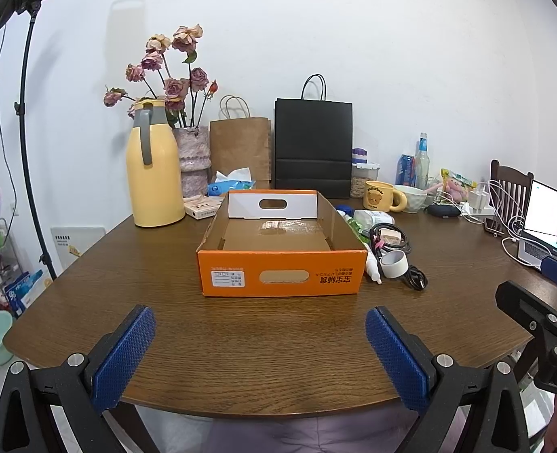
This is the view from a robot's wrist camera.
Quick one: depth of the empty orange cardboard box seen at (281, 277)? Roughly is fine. about 32 centimetres
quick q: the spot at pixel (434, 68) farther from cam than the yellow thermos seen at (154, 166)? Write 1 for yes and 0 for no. 1
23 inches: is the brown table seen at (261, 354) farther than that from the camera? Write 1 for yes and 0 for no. 0
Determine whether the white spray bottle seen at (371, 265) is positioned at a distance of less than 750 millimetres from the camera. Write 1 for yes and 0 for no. 1
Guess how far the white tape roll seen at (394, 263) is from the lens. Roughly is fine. about 36 centimetres
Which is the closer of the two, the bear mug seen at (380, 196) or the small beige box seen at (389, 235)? the small beige box
